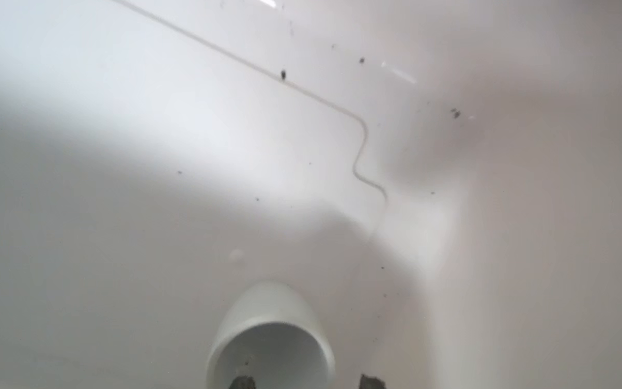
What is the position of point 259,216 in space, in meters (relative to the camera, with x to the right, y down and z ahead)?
(-0.021, 0.009, 0.143)

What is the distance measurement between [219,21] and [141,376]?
5.71 inches

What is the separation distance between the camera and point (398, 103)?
0.138 m

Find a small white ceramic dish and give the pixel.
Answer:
(276,328)

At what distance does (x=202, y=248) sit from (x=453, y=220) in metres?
0.110

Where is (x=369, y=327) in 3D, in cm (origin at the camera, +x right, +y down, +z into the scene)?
(2.8, 6.0, 16.5)

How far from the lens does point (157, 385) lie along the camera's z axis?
158 mm

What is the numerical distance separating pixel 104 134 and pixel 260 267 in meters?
0.076

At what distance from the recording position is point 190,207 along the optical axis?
137 mm

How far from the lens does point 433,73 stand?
0.449 feet

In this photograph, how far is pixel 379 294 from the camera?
0.528 ft

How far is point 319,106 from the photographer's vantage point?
0.133m

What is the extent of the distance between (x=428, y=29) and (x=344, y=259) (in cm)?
9.2

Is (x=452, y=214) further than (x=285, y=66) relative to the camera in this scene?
Yes

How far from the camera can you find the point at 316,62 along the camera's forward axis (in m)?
0.129

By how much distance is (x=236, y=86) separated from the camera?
0.411 feet

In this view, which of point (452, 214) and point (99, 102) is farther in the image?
point (452, 214)

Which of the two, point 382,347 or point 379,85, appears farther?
point 382,347
